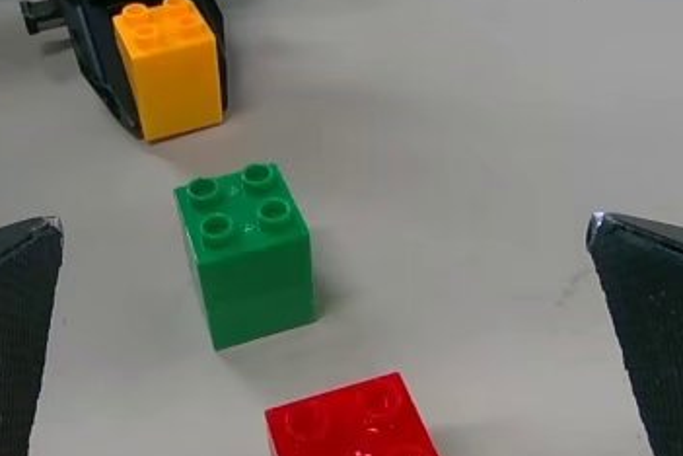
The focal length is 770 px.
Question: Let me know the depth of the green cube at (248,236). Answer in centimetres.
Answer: 19.8 cm

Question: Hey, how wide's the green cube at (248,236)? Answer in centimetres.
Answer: 3.1 cm

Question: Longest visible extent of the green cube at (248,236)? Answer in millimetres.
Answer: 45 mm

